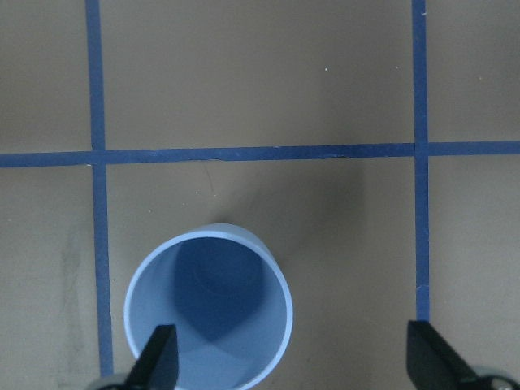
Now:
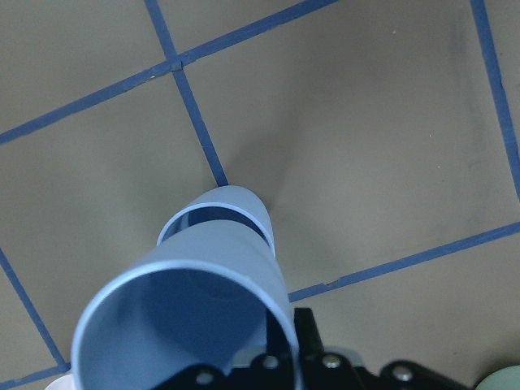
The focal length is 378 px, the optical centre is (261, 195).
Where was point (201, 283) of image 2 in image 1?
out of view
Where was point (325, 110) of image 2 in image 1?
out of view
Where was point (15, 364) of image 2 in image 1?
out of view
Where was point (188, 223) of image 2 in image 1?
out of view
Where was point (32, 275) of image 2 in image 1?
out of view
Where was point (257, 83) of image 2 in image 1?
out of view
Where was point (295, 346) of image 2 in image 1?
on the gripper
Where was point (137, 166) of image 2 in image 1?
out of view
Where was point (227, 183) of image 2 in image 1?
out of view
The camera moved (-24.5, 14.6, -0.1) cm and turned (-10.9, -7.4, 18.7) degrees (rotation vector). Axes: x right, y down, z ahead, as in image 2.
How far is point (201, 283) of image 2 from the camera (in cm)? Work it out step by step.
Same point in image 1: out of view, so can't triangulate
Estimated depth ≈ 23.1 cm
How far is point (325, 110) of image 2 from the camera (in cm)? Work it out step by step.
Same point in image 1: out of view, so can't triangulate
Estimated depth ≈ 31.8 cm
